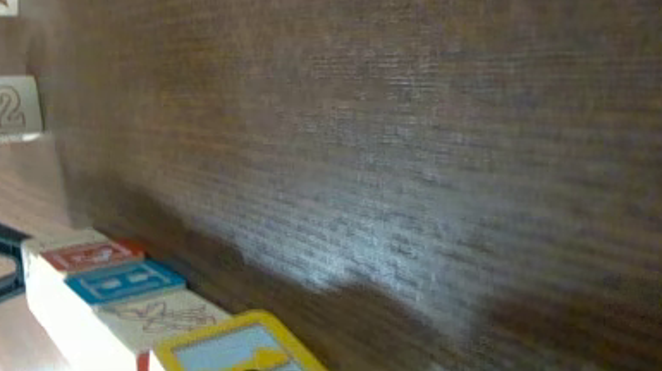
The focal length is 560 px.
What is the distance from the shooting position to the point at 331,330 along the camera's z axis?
11.6cm

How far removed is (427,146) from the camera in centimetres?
9.1

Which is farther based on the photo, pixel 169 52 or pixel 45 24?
pixel 45 24

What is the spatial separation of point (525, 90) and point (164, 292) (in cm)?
11.8

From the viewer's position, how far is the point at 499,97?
0.265 feet

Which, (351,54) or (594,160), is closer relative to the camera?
(594,160)

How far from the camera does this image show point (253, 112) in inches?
5.00

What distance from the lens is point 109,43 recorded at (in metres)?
0.188

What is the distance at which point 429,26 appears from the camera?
3.47 inches

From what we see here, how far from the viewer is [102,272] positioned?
17.0 cm

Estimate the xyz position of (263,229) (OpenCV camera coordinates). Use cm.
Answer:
(-1.6, 1.0, 13.0)

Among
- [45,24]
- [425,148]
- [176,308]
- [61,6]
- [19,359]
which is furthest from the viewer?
[19,359]

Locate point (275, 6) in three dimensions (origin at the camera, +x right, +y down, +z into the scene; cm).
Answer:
(-1.2, -3.7, 11.6)

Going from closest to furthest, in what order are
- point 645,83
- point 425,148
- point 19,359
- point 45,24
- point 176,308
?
point 645,83 < point 425,148 < point 176,308 < point 45,24 < point 19,359

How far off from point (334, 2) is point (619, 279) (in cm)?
6.4

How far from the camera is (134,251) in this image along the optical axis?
191 millimetres

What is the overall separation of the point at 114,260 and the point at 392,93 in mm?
127

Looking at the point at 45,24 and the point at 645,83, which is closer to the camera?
the point at 645,83

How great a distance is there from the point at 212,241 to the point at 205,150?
2.5cm

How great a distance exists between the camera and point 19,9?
0.280 metres

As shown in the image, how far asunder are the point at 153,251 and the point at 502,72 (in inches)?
5.45

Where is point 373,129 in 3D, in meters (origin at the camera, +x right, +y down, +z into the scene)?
(0.007, -0.010, 0.100)

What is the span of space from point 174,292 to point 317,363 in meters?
0.059
